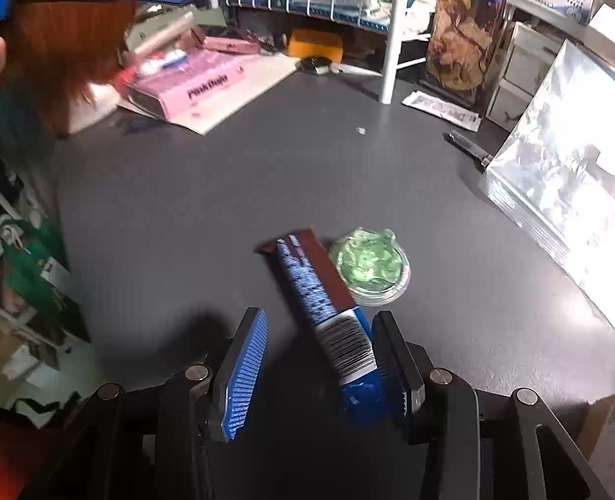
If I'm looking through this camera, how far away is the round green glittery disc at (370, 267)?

6.6 in

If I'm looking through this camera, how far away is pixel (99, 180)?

8.8 in

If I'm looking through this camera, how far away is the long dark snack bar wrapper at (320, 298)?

5.7 in

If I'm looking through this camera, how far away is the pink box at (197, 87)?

10.2 in

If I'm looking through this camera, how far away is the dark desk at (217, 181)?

8.4 in

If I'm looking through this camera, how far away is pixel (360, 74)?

12.8 in

